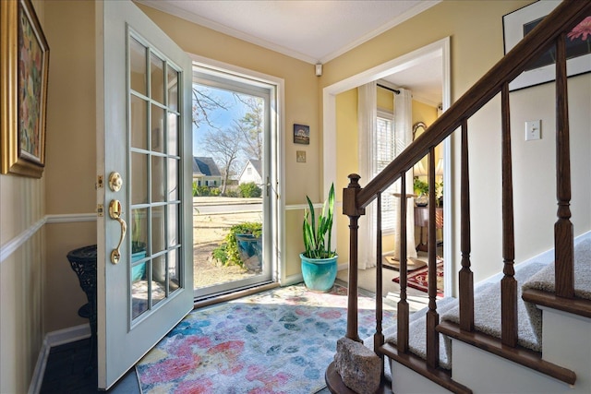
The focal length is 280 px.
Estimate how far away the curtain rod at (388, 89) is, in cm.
403.9
